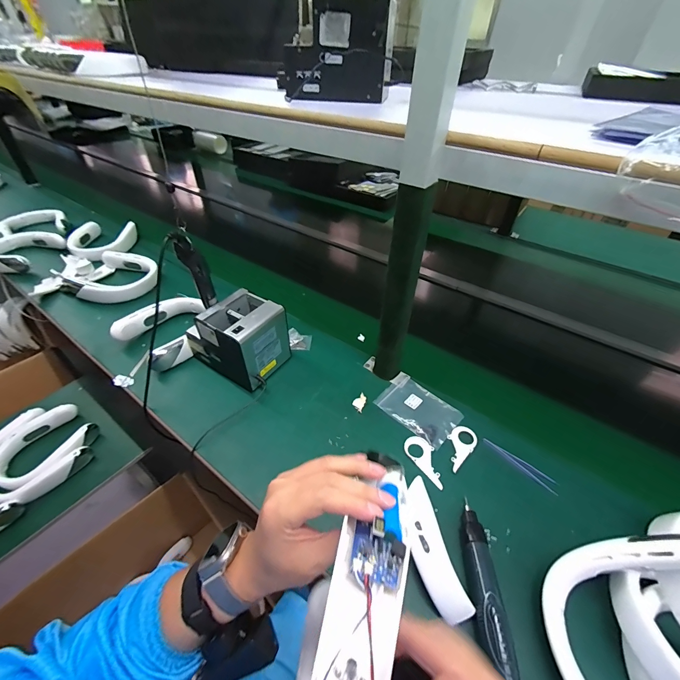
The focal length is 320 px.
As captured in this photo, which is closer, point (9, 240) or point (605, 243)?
point (9, 240)

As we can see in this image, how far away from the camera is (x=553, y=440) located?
3.759 ft

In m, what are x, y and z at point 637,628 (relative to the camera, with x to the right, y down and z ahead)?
(0.346, 0.337, 0.373)

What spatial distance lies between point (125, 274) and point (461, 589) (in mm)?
1153

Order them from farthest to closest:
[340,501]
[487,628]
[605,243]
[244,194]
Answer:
[244,194]
[605,243]
[487,628]
[340,501]

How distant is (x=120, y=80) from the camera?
0.960 metres

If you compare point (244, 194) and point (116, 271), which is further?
point (244, 194)

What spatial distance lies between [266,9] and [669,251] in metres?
1.671

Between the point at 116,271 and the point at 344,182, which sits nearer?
the point at 116,271

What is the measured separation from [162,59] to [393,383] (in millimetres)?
1339

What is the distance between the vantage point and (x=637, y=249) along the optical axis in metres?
1.178

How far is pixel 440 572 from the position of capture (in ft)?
1.368

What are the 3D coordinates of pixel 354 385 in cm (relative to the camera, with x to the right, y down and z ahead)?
(3.0, 9.7, 68.1)

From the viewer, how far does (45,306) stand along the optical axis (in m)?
0.889

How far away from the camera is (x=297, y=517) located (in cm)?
23.9

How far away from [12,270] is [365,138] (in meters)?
1.226

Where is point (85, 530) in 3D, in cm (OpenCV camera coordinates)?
(-86.1, 64.6, 108.3)

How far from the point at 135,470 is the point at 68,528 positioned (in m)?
0.235

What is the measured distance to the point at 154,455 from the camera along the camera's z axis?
1.219 meters

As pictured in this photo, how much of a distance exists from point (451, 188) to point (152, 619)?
4.966ft

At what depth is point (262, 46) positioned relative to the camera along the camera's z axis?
1227 millimetres

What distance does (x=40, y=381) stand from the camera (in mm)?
1244

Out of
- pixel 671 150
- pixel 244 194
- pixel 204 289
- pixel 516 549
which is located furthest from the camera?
pixel 244 194
